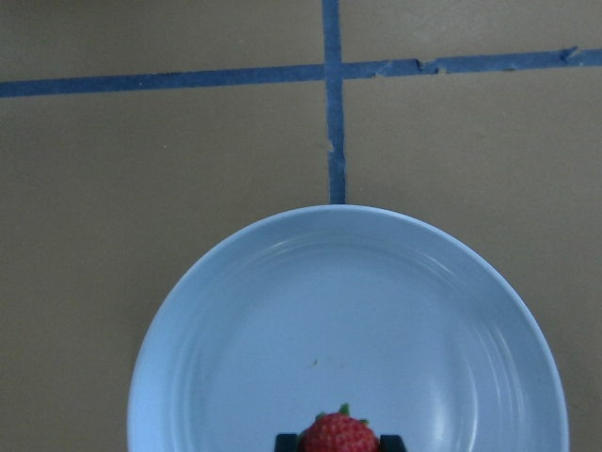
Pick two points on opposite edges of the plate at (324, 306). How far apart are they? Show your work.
Physical span ≈ 18.4 cm
Opposite edges: (150, 328), (538, 328)
Span in the image = 538 - 150 = 388 px
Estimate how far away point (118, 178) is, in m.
0.251
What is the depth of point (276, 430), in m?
0.225
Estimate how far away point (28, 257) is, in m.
0.249
